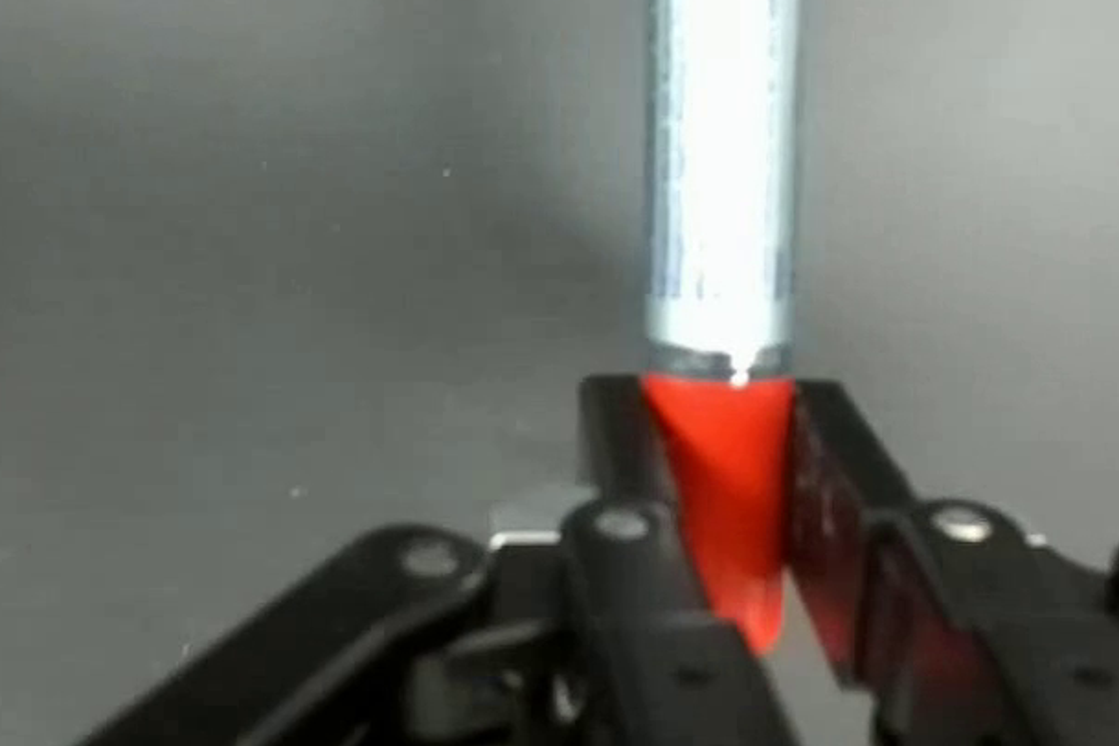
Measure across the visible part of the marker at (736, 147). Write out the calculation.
True size ≈ 1.6 cm
Edge pixels: (650, 147), (795, 147)
Size in the image = 795 − 650 = 145 px
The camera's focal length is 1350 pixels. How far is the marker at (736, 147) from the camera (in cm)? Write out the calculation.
Distance from the camera = focal length × true size ÷ size in the image = 1350 × 1.6 ÷ 145 = 14.9 cm
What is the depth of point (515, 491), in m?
0.268
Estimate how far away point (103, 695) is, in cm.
28.5
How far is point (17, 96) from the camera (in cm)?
25.3
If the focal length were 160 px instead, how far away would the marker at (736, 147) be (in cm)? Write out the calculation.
Distance from the camera = focal length × true size ÷ size in the image = 160 × 1.6 ÷ 145 = 1.8 cm
